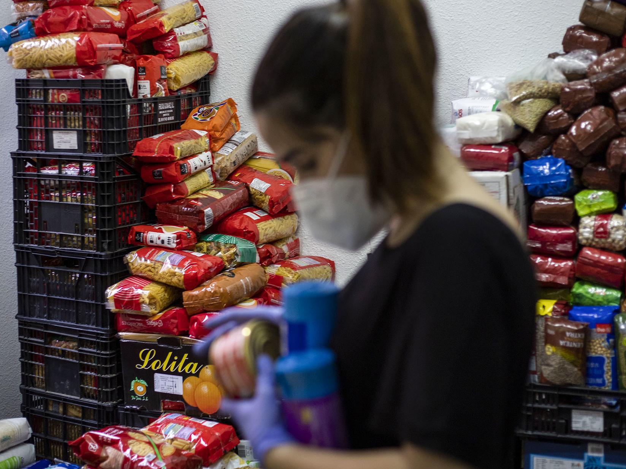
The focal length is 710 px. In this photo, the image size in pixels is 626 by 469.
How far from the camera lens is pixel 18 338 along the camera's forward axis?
11.8ft

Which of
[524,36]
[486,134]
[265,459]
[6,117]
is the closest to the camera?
[265,459]

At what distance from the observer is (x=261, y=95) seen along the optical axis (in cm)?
97

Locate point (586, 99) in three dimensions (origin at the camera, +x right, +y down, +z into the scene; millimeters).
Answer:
(944, -467, 2461)

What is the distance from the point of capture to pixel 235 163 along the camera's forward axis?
330 centimetres

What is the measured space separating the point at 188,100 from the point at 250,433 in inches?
98.7

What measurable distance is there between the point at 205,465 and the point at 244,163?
1460 mm

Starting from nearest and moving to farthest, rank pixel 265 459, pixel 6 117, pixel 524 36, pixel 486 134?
pixel 265 459
pixel 486 134
pixel 524 36
pixel 6 117

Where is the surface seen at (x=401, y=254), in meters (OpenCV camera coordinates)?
(0.12, 0.03, 0.92)

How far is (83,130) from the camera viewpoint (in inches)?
113

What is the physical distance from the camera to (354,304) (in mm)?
1017

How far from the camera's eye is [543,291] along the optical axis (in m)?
2.61

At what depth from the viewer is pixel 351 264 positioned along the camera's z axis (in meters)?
3.34

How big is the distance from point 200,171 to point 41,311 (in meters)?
0.93

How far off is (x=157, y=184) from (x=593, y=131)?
5.71ft

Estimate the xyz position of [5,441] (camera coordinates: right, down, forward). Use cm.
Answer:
(-123, 83, 281)

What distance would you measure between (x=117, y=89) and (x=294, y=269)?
3.48ft

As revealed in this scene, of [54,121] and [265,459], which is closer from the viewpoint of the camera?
[265,459]

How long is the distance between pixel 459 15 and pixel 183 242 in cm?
152

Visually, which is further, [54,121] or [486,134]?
[54,121]

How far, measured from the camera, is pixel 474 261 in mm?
846

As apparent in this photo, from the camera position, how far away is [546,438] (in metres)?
2.51

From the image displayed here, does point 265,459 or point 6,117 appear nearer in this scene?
point 265,459
